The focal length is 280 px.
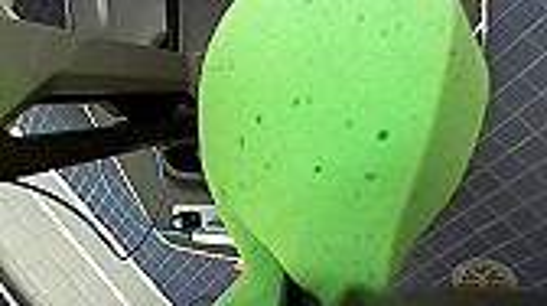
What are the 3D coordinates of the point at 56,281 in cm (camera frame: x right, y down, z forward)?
(-65.7, 39.7, 88.7)

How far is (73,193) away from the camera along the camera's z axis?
3.483 feet

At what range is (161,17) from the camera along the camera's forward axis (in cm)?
45.4

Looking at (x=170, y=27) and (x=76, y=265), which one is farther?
(x=76, y=265)

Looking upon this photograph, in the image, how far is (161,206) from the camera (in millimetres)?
499

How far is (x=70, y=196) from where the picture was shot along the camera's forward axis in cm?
104.9

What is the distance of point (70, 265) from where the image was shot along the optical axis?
923 mm

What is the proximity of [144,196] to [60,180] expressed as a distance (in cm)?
78.7

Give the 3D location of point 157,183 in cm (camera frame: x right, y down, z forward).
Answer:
(-18.8, 5.0, 49.6)

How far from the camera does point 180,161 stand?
0.466 m

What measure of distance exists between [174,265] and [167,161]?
2.052ft

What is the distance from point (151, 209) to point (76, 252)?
0.662 metres

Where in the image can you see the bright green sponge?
(343, 148)

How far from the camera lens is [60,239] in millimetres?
943

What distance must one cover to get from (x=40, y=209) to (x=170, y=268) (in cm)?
49.0

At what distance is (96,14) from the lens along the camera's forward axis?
1.653 feet
